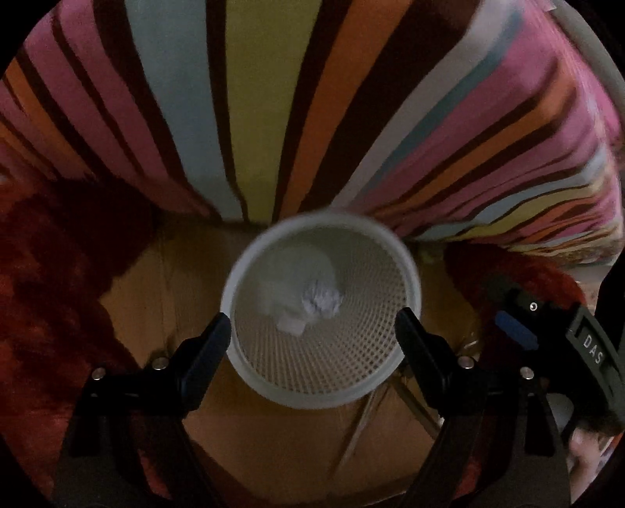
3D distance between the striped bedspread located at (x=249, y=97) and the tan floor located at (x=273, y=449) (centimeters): 71.2
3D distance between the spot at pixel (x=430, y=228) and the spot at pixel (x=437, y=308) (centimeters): 40.5
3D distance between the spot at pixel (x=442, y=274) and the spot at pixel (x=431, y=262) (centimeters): 7.0
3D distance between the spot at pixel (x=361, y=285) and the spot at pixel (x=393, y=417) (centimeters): 47.2
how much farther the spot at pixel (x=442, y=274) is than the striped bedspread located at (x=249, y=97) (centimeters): 50.0
